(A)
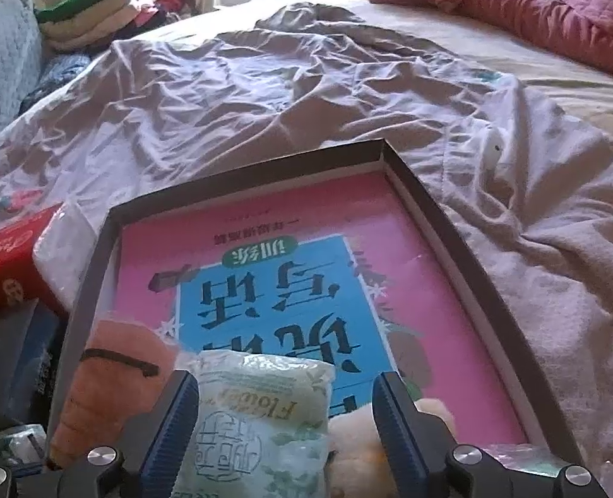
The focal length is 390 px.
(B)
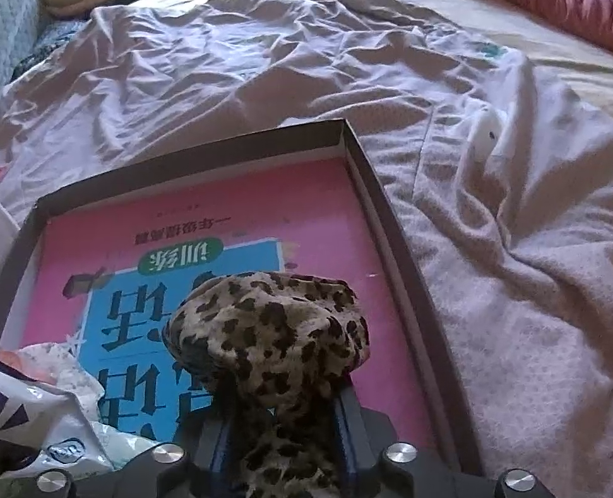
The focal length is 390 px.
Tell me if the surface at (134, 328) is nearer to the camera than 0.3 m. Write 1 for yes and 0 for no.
1
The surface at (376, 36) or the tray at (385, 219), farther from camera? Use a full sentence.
In terms of distance to the camera, between the surface at (376, 36) and the tray at (385, 219) the larger belongs to the surface at (376, 36).
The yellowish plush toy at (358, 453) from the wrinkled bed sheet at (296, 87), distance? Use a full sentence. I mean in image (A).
The segment joining the yellowish plush toy at (358, 453) and the wrinkled bed sheet at (296, 87) has a length of 0.477 m.
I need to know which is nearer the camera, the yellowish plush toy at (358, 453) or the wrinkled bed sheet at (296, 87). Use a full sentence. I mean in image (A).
Comparing the yellowish plush toy at (358, 453) with the wrinkled bed sheet at (296, 87), the nearer to the camera is the yellowish plush toy.
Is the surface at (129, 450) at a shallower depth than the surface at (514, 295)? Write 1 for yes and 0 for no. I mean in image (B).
1
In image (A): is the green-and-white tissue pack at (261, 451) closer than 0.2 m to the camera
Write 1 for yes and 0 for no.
1
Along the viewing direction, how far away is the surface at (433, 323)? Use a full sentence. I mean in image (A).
The camera sees the surface at (433, 323) at a depth of 0.198 m.
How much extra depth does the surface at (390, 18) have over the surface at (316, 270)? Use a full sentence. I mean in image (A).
From the camera, the surface at (390, 18) is more distant than the surface at (316, 270) by 0.552 m.
